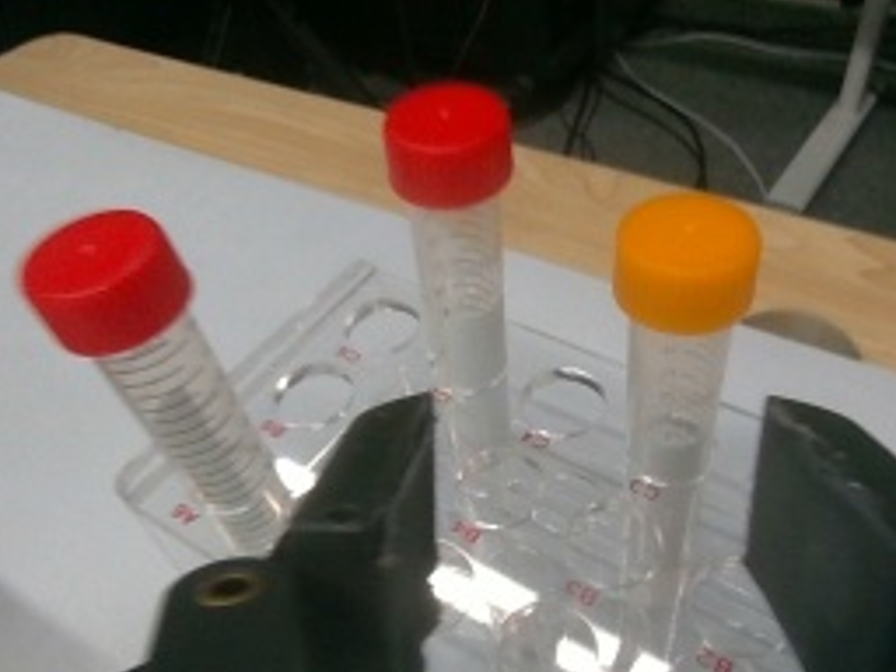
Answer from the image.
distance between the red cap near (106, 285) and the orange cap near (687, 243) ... 3 inches
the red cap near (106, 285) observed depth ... 4 inches
